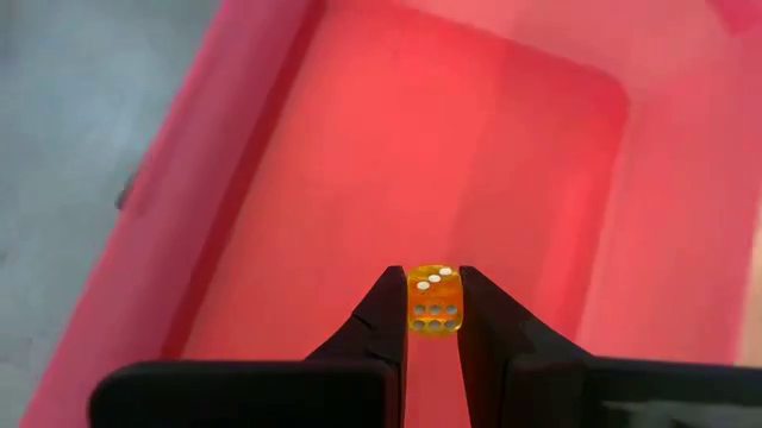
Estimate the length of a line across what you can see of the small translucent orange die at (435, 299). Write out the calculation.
Actual size ≈ 1.8 cm
Endpoints: (435, 265), (435, 335)
Size in pixels = 335 − 265 = 70 px
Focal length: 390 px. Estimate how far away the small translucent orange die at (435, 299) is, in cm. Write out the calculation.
Depth = focal length × actual size ÷ size in pixels = 390 × 1.8 ÷ 70 = 10.0 cm
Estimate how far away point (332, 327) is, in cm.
17.9
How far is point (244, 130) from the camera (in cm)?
18.8
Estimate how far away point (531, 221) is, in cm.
19.4
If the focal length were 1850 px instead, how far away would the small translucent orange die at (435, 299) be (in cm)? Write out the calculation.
Depth = focal length × actual size ÷ size in pixels = 1850 × 1.8 ÷ 70 = 47.6 cm
